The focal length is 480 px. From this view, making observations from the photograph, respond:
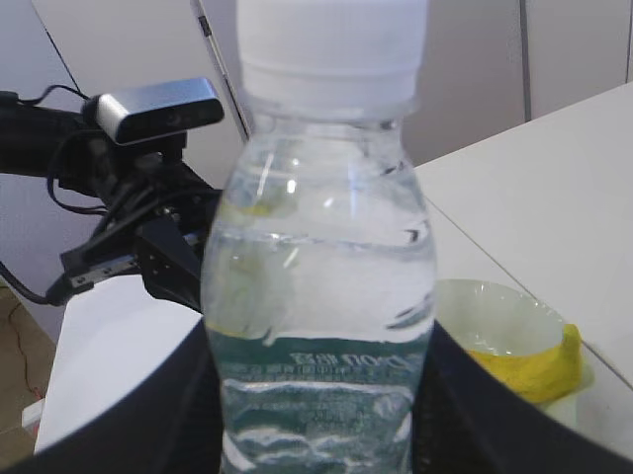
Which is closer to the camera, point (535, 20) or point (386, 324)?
point (386, 324)

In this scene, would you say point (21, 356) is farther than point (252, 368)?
Yes

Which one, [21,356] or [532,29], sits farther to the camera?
[21,356]

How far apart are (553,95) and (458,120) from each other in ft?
0.844

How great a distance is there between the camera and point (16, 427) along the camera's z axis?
1.696 metres

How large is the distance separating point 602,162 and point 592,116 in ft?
0.533

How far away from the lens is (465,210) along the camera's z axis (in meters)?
0.737

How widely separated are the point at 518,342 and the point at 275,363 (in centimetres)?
47.4

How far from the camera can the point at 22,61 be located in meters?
1.166

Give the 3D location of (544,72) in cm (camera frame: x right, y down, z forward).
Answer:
(62.2, -40.3, 134.9)

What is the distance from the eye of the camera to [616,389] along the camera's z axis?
0.450 meters

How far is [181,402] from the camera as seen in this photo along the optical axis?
0.076m

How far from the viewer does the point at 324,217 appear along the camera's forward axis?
0.267 ft

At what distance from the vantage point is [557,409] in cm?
41.6

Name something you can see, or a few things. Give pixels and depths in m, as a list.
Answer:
- banana (524, 370): 0.443 m
- bottle (321, 297): 0.079 m
- plate (485, 311): 0.530 m

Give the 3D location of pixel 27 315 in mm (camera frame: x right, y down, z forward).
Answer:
(-1351, 449, 2268)

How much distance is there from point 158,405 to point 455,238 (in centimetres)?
65.3

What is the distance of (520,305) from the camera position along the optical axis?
506 mm
